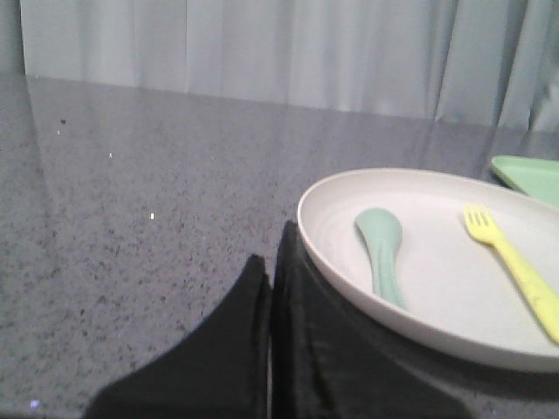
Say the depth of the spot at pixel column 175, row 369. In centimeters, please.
6.2 cm

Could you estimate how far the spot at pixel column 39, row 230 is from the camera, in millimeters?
306 mm

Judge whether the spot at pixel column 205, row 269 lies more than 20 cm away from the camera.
Yes

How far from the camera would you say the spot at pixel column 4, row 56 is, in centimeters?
76.8 cm

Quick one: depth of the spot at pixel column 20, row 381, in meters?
0.189 m

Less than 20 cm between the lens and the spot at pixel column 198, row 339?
Yes

